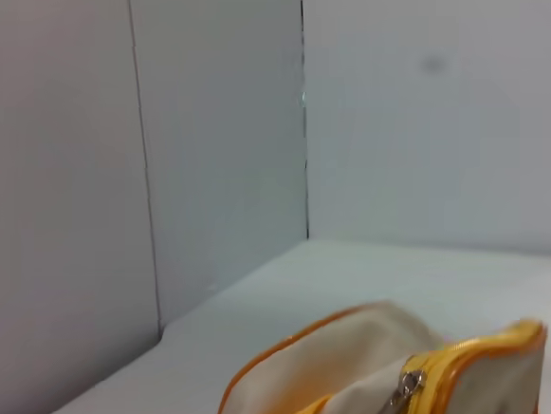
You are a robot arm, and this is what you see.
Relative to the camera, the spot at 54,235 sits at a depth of 19.6 inches.
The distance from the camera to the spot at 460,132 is 33.5 inches.
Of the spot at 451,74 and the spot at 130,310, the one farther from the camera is the spot at 451,74.
